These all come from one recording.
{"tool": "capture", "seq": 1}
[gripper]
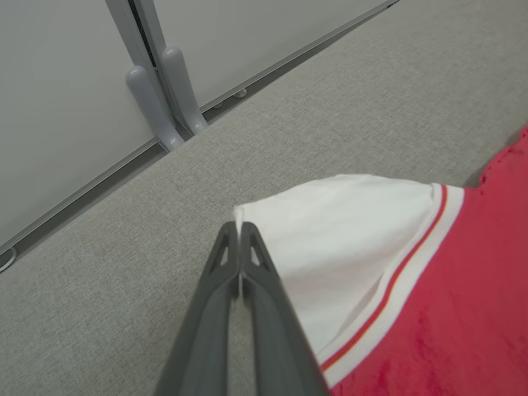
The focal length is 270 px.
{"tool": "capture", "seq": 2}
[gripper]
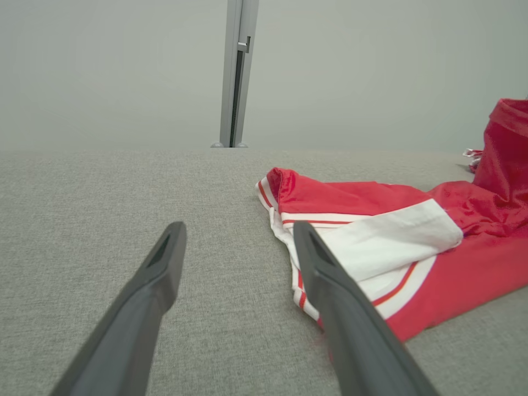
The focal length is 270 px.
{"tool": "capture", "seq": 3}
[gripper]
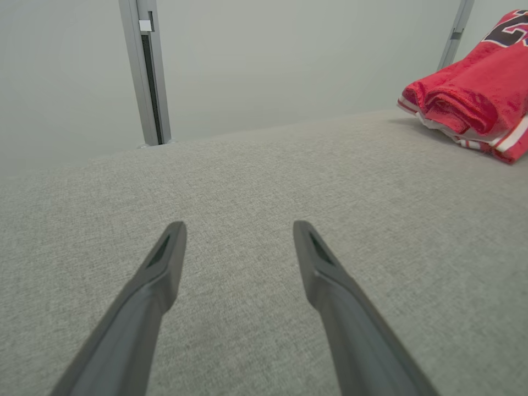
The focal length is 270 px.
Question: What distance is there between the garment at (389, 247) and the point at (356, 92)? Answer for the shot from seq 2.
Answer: ~676 mm

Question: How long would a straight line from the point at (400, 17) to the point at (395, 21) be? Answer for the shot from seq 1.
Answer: ~15 mm

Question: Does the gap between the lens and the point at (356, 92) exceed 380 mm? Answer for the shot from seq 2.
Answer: yes

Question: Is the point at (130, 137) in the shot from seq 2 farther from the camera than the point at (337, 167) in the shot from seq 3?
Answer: yes

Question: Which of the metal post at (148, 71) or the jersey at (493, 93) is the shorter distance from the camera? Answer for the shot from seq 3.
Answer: the jersey

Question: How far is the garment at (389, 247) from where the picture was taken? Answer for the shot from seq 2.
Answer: ~223 mm

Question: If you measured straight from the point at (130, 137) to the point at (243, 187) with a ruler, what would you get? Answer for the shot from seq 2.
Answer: ~519 mm

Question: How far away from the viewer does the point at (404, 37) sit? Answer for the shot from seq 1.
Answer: ~306 mm

